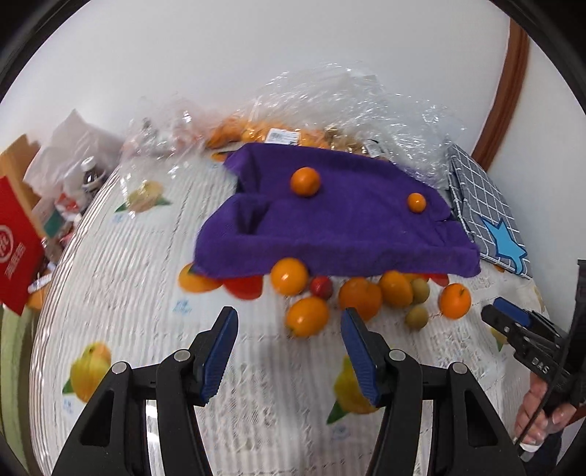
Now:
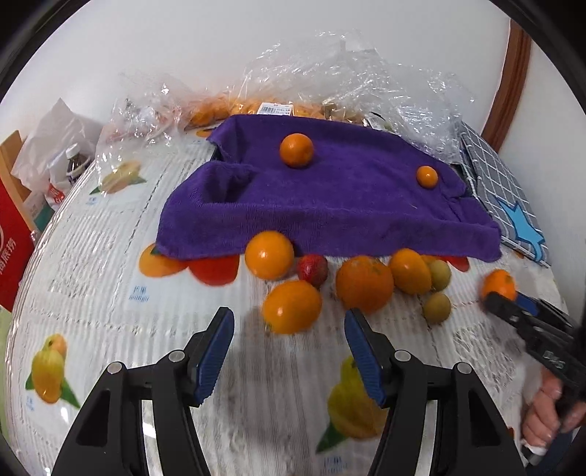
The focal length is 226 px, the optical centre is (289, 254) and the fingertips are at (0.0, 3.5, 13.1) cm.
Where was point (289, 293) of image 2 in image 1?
[307, 306]
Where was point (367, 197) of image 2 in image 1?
[365, 225]
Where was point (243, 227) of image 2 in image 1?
[266, 253]
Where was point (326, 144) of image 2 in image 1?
[330, 172]
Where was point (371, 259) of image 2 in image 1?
[366, 280]
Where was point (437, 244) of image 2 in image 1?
[421, 265]
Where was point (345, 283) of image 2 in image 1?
[345, 298]
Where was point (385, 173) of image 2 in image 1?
[380, 201]
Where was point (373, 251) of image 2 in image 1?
[368, 272]
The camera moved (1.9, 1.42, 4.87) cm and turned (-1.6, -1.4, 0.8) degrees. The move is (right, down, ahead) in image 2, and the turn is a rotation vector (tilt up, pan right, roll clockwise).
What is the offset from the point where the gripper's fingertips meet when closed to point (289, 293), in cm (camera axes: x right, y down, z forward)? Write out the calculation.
Same point in image 1: (307, 306)
Lens distortion: small
Corrected for the turn = (307, 306) rotated by (1.6, 1.4, -0.8) degrees = (313, 299)
Shift in x = 313 - 289 = 24 px
Pixels from centre = 313 - 289 = 24 px
Depth = (focal length · move right - pixels from centre · move ahead) / shift = (226 · 1.9 - 24 · 4.87) / 24 = (429.4 - 116.88) / 24 = 312.52 / 24 = 13.0 cm
Right of the camera = (x - centre x) · depth / focal length = (289 - 289) · 13.0 / 226 = 0.0 cm
Down from the camera = (y - centre y) · depth / focal length = (293 - 254) · 13.0 / 226 = 2.2 cm
From the fingertips = (right, down, depth) - fingertips = (0.0, 2.2, 13.0) - (0.0, 3.5, 13.1) = (0.0, -1.3, -0.1) cm
Between the fingers? maybe
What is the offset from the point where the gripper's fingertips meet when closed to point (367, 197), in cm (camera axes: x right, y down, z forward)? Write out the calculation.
Same point in image 1: (365, 225)
Lens distortion: too large to triangulate
Depth ≈ 23.1 cm
Right of the camera ≈ 8.5 cm
Down from the camera ≈ -6.1 cm
From the fingertips = (right, down, depth) - fingertips = (8.5, -6.1, 23.1) - (0.0, 3.5, 13.1) = (8.5, -9.6, 10.0) cm
Between the fingers? no
